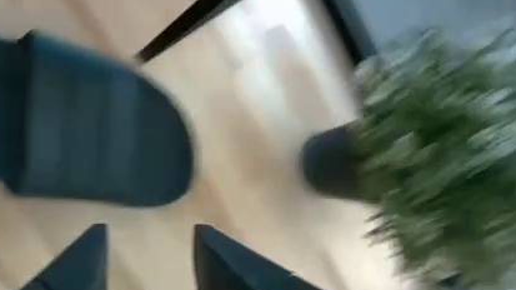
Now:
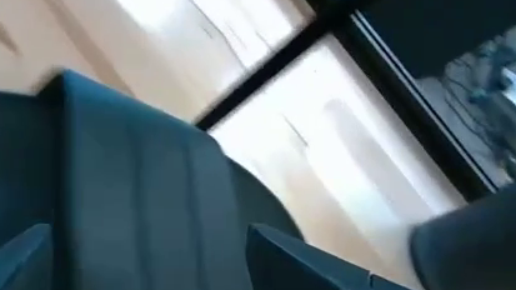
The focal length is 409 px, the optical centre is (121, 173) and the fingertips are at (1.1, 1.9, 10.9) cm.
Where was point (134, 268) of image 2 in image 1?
[59, 149]
